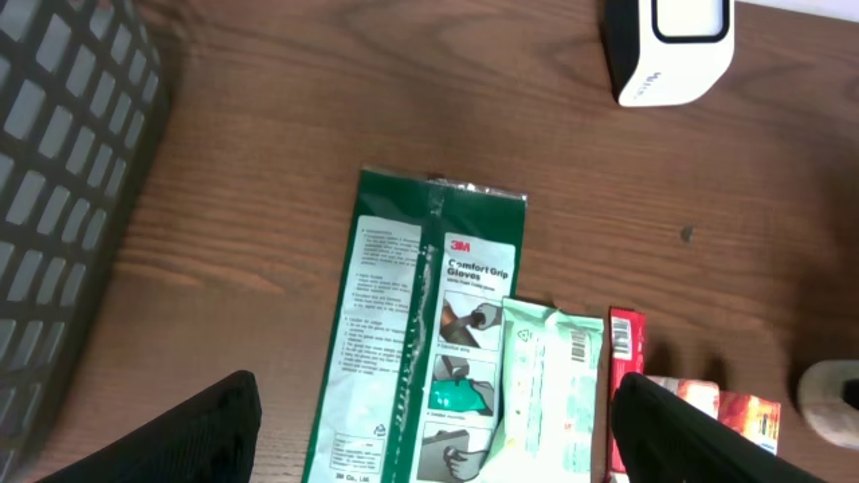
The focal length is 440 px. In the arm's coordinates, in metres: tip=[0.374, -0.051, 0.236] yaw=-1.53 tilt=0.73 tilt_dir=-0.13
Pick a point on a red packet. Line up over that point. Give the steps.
Red packet: at (627, 321)
Where the gripper would land: (383, 369)
Error right in the image ≈ 0.199 m
Error up in the image ≈ 0.039 m
Image right, in the arm's axes = (cos(yaw), sin(yaw)) = (cos(-1.53), sin(-1.53)) = (0.041, -0.999)
Image up, in the arm's axes = (-sin(yaw), cos(yaw)) = (0.999, 0.041)
Move = error right × image right + error up × image up = 0.199 × (0.041, -0.999) + 0.039 × (0.999, 0.041) = (0.047, -0.197) m
Goal = tip + move = (0.374, -0.051) + (0.047, -0.197) = (0.421, -0.248) m
Length of the move = √(0.047² + (-0.197)²) = 0.203 m
Lined up before the move (within 0.02 m)? 0.203 ≥ 0.02, so no
